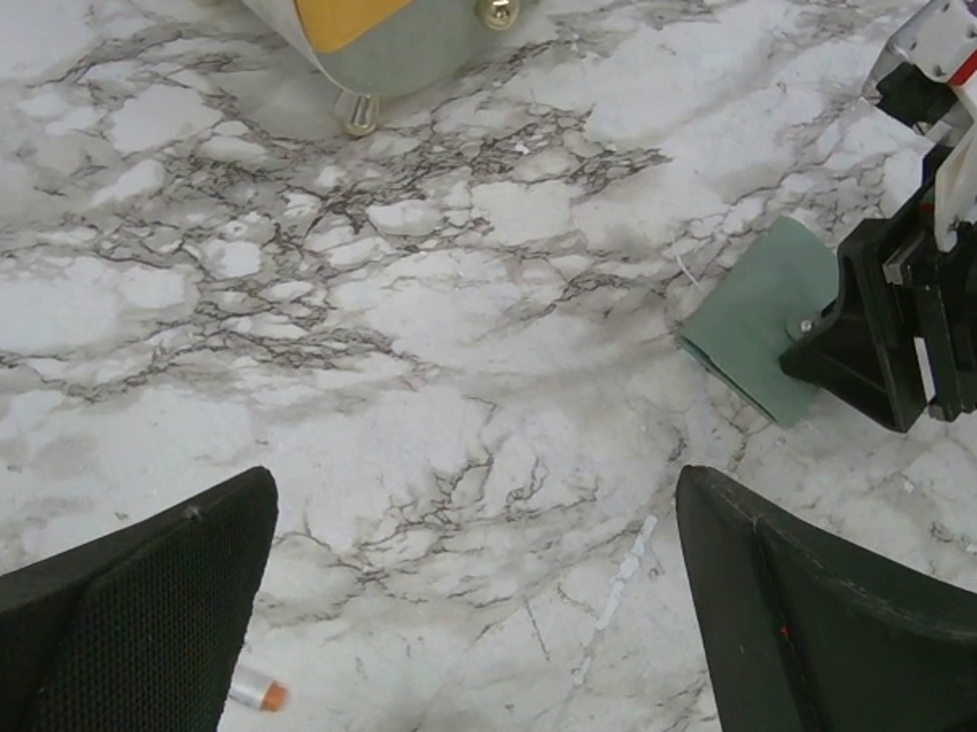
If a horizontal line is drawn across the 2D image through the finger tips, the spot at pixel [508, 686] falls below it.
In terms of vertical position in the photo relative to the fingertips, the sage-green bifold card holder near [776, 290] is further up.
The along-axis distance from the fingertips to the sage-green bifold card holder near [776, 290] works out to 21.7 cm.
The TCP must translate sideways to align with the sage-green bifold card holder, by 16.1 cm to the right.
